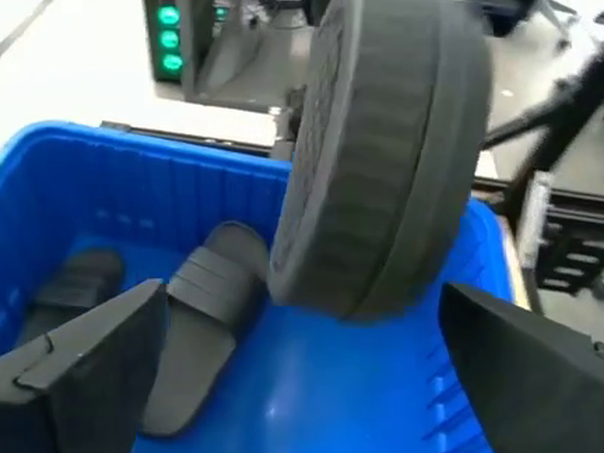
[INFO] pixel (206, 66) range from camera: 81.9 in
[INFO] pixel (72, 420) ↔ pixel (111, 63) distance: 108.0 in
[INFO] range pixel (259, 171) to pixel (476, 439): 14.1 in
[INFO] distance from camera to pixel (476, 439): 17.8 in
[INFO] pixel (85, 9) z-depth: 108.2 in
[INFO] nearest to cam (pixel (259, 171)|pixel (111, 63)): pixel (259, 171)
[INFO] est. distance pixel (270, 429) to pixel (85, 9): 119.8 in
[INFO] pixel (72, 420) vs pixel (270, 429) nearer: pixel (72, 420)
